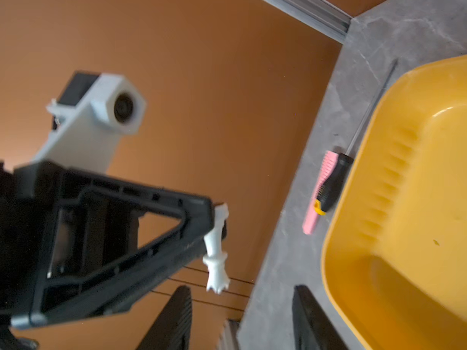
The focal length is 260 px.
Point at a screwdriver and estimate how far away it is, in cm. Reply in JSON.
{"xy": [334, 184], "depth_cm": 40.2}
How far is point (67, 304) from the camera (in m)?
0.109
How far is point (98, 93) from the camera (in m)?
0.168
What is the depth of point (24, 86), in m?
0.500
